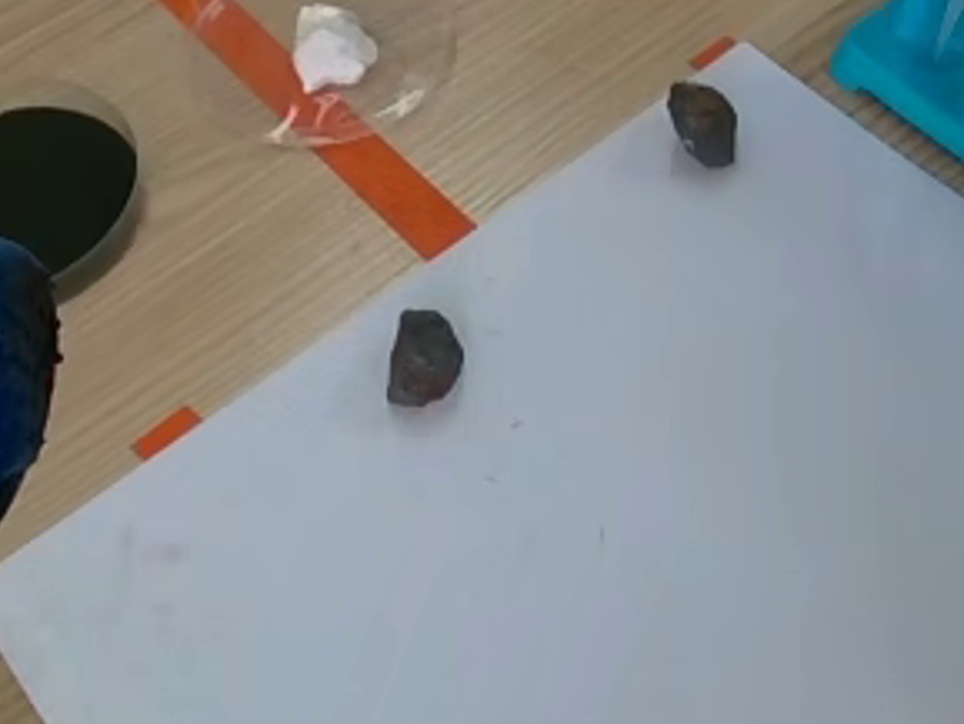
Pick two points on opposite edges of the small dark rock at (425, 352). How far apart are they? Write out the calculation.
Actual span ≈ 2.6 cm
Opposite edges: (425, 311), (425, 405)
Span in the image = 405 - 311 = 94 px
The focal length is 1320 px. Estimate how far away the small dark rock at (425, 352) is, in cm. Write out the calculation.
Distance from the camera = focal length × actual span / span in the image = 1320 × 2.6 / 94 = 36.5 cm
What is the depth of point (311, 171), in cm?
41.9
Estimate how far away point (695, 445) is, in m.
0.36
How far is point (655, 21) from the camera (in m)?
0.45
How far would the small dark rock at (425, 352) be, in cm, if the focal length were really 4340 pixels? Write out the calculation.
Distance from the camera = focal length × actual span / span in the image = 4340 × 2.6 / 94 = 120.0 cm
